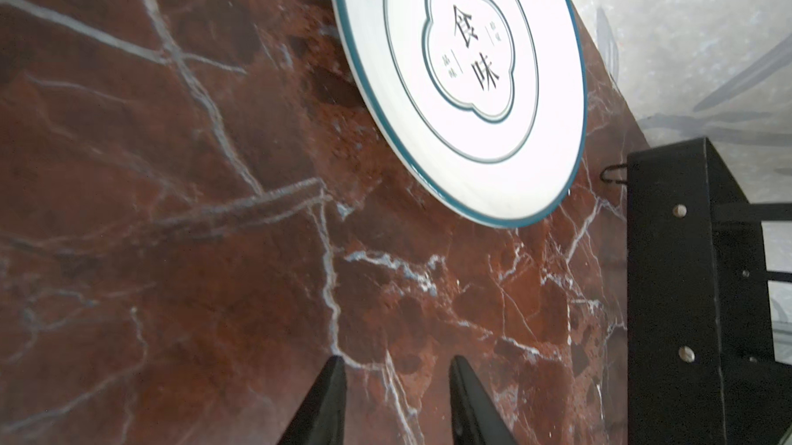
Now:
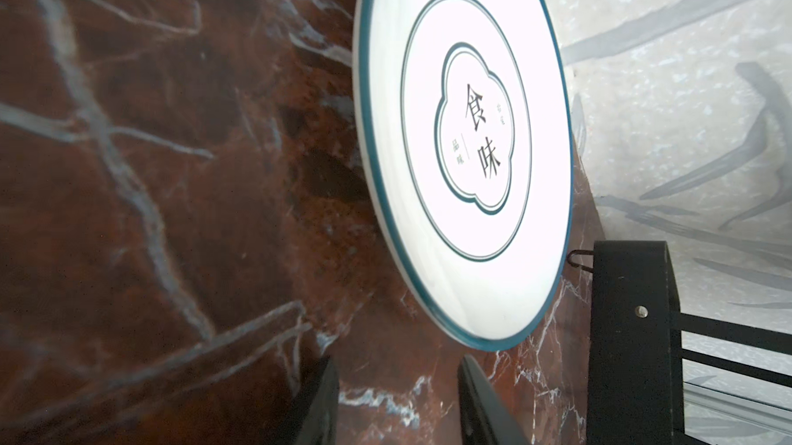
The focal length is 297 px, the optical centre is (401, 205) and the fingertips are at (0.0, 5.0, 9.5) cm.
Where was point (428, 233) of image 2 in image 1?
[426, 136]
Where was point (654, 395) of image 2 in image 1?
[695, 288]
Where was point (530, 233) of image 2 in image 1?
[541, 141]
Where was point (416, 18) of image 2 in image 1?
out of view
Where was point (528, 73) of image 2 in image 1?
out of view
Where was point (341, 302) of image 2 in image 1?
[354, 184]
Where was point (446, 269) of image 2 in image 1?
[450, 166]
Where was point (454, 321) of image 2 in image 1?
[460, 201]
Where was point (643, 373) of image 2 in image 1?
[683, 270]
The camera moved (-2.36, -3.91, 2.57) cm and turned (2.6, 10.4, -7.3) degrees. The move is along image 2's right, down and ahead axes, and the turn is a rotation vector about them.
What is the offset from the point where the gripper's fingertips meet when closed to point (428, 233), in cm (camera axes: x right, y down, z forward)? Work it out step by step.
In image 1: (426, 136)
Lens distortion: small, but non-square pixels can throw off triangulation
Depth by eye: about 12.8 cm
Right of the camera = (x - centre x) * depth / focal length = (428 - 401) * 12.8 / 297 = 1.2 cm
Down from the camera = (y - centre y) * depth / focal length = (233 - 205) * 12.8 / 297 = 1.2 cm
Offset = (right, down, depth) - fingertips = (1.2, 1.2, 12.8) - (0.0, 5.0, 9.5) = (1.2, -3.8, 3.3) cm
Would the fingertips close on that exact spot? no
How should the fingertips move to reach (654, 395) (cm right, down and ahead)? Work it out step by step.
In image 1: (695, 288)
Lens distortion: small, but non-square pixels can throw off triangulation
Depth by eye: about 20.9 cm
Right of the camera: about 17.9 cm
Down from the camera: about 12.6 cm
Offset = (right, down, depth) - fingertips = (17.9, 12.6, 20.9) - (0.0, 5.0, 9.5) = (17.9, 7.6, 11.4) cm
Would the fingertips close on that exact spot? no
